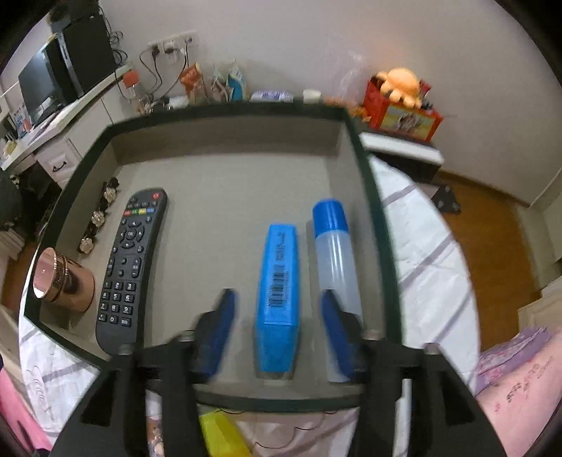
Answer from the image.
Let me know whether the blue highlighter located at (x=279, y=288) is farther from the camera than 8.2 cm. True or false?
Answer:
true
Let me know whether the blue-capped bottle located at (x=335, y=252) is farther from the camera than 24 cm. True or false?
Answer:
false
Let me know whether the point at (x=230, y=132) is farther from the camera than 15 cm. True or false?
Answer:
true
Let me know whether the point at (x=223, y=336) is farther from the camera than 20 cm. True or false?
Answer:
false
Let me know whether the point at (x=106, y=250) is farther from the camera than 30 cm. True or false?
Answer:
false
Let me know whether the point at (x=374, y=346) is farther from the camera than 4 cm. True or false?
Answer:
true
